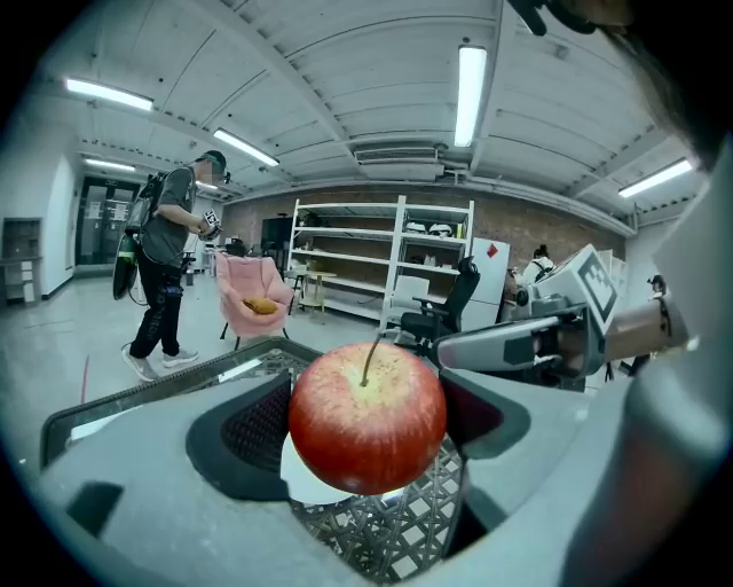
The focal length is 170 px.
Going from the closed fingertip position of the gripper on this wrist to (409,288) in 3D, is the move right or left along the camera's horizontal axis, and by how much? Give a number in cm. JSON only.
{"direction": "right", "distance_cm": 61.1}

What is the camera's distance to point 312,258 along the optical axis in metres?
3.465

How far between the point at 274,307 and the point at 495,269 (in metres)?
2.702

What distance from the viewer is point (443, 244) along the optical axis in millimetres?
2564

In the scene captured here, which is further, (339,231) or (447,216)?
(339,231)

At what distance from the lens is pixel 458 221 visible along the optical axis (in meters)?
2.538

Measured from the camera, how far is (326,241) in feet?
11.811

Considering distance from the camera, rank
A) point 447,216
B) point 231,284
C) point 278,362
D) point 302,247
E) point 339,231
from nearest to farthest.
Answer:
point 278,362
point 231,284
point 447,216
point 339,231
point 302,247

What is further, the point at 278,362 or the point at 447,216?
the point at 447,216

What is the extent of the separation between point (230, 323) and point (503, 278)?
10.531 feet

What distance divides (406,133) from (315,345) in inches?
120.04

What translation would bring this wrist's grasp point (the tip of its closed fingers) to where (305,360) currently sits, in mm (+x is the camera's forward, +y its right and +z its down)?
(330, -176, 142)

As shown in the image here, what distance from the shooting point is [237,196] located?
4.714m

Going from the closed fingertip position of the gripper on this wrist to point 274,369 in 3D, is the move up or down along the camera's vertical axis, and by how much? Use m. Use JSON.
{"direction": "down", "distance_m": 0.144}

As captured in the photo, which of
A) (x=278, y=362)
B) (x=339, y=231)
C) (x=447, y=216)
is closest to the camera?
(x=278, y=362)

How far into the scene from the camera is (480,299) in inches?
86.03

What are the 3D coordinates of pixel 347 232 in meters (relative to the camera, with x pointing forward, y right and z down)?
(2.865, -0.326, -0.975)

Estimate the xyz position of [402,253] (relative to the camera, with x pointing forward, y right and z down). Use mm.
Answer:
(2884, 610, -602)

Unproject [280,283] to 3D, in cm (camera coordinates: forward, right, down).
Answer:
(171.1, -91.0, -5.8)

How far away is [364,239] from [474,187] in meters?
2.204

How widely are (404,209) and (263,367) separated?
265.3cm

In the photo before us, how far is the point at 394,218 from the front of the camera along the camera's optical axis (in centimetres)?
312.6

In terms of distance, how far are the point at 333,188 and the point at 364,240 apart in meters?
1.508

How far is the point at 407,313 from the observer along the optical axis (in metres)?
1.960

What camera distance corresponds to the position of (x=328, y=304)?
10.071 feet

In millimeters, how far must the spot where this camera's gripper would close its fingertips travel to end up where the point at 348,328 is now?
2468

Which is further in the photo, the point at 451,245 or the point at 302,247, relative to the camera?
the point at 302,247
